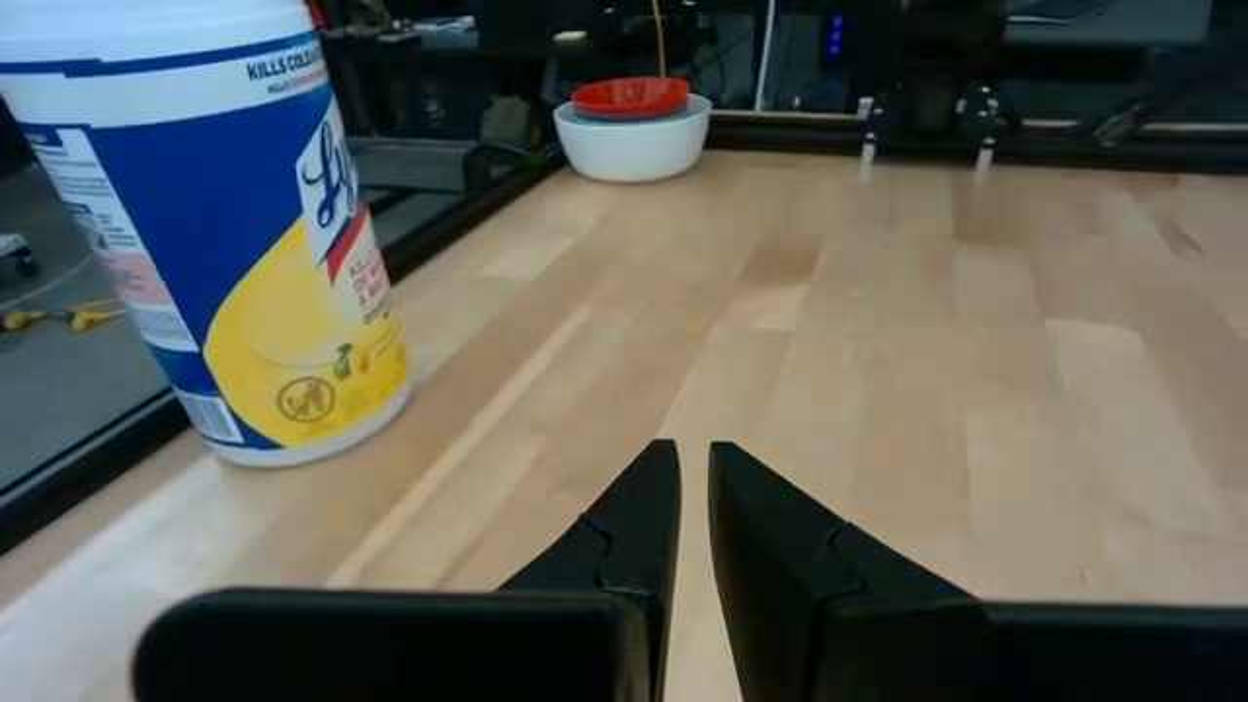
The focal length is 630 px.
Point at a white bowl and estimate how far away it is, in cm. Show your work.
Pixel: (621, 153)
Edge pixels: (564, 146), (704, 135)
Size in the image = sqrt((704 - 564)**2 + (146 - 135)**2) = 140 px
Real size ~ 13.9 cm
Depth = focal length * real size / size in the image = 630 * 13.9 / 140 = 62.5 cm
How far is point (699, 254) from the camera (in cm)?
48.2
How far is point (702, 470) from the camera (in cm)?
29.0
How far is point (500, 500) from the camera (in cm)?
28.1
